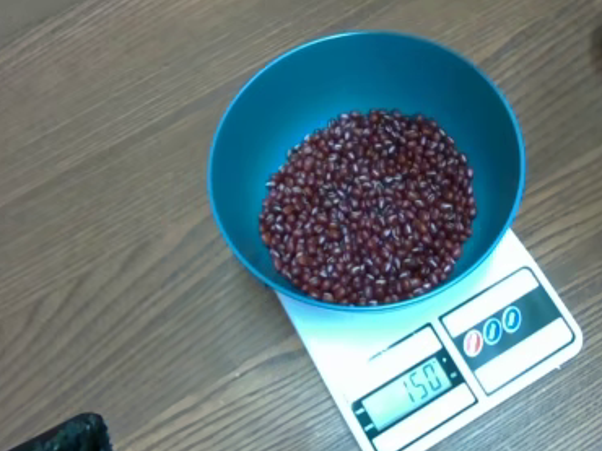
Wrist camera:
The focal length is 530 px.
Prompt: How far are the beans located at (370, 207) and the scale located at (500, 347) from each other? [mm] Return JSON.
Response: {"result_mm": 117}

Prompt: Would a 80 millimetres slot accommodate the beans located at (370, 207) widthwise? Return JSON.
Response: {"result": false}

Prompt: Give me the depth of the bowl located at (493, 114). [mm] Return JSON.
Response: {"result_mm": 295}

